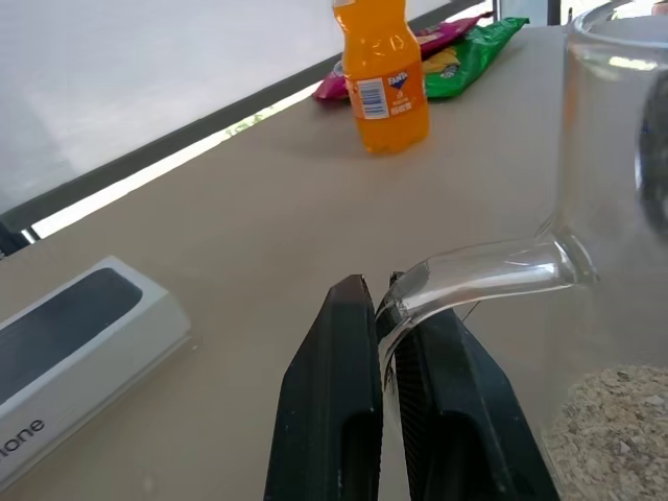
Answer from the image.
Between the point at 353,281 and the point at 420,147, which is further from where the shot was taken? The point at 420,147.
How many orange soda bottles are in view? One
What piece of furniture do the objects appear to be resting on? Table
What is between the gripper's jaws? The gripper's jaws are around the curved handle of a clear glass container.
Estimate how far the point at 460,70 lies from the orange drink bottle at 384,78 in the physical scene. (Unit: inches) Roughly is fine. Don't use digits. Seven inches.
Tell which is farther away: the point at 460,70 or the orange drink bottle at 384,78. The point at 460,70.
